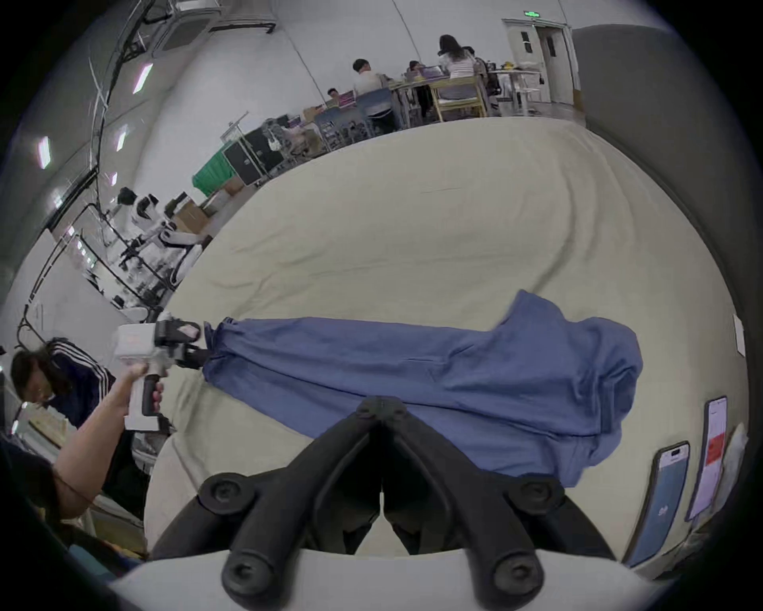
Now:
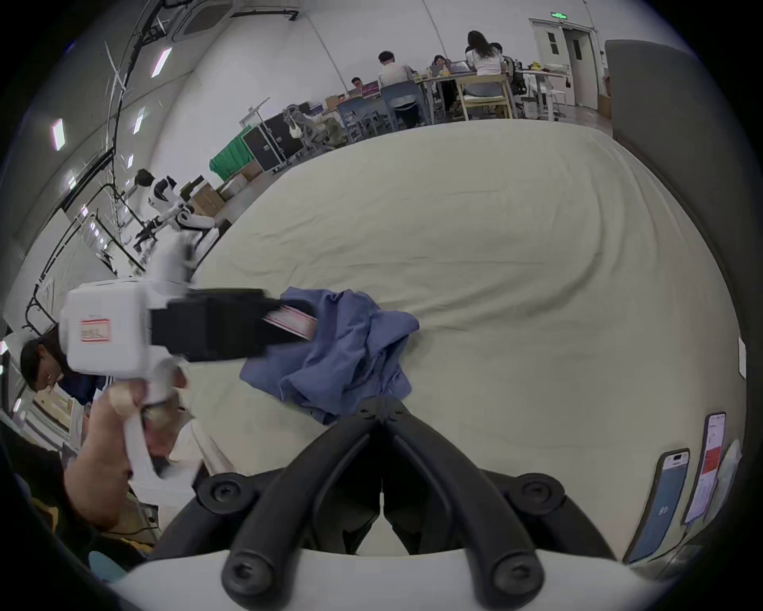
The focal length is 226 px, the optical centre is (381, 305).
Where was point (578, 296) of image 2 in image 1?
[549, 284]
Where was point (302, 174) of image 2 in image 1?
[278, 187]
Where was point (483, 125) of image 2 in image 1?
[453, 125]
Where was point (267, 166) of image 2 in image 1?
[249, 180]
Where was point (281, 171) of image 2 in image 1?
[262, 184]
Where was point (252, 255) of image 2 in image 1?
[228, 269]
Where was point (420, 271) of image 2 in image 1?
[381, 273]
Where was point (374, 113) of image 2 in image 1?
[352, 122]
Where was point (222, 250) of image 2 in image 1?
[202, 266]
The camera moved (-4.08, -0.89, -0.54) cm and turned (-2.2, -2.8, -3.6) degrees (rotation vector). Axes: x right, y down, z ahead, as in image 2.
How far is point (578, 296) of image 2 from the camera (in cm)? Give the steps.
In image 1: (549, 284)
Lens distortion: too large to triangulate
Depth ~ 23.3 cm
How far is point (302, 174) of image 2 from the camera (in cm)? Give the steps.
In image 1: (278, 187)
Lens distortion: too large to triangulate
Depth ~ 107.2 cm
